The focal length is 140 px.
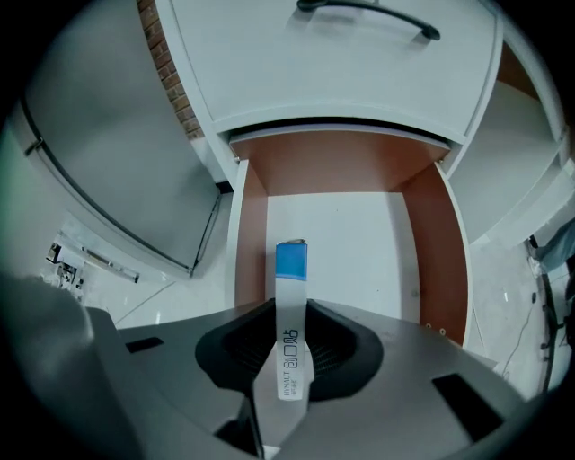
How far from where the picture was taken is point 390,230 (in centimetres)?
23.6

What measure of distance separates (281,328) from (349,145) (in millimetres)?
212

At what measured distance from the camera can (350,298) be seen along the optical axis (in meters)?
0.210

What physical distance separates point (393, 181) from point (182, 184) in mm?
733

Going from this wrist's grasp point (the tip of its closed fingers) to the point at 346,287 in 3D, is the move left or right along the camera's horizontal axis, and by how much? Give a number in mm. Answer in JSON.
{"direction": "right", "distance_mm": 99}

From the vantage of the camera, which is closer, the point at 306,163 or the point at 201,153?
the point at 306,163

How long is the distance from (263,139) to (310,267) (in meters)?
0.202

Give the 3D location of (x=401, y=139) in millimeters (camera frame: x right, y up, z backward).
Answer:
(142, 121, -130)

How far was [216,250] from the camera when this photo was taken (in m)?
0.547

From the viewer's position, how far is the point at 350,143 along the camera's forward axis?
0.147 meters

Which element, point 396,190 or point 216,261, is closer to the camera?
point 396,190

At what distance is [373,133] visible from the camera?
12.9cm

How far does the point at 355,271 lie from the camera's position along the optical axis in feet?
0.727

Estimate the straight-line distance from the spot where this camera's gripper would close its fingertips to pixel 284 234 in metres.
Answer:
0.149

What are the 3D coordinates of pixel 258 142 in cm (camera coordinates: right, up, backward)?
(-4.1, 10.7, -14.3)

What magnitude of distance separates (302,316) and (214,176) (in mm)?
907

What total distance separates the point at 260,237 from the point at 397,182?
27.8 cm

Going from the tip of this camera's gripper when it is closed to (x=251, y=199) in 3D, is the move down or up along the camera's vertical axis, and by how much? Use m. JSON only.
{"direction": "up", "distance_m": 0.098}

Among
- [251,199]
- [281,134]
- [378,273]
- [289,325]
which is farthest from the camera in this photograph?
[378,273]

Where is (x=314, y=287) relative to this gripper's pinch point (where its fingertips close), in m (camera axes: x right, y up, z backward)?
(0.044, -0.043, -0.113)

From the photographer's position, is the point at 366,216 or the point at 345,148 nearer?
the point at 345,148

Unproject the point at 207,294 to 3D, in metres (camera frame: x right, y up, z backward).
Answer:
(-0.351, -0.259, -0.481)

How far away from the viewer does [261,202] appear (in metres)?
0.227

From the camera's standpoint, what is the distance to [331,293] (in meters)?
0.215

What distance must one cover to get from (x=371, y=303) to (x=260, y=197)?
26.7 cm

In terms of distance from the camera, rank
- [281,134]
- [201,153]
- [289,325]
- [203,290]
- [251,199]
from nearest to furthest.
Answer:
[289,325] < [281,134] < [251,199] < [203,290] < [201,153]

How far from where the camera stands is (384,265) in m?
0.220
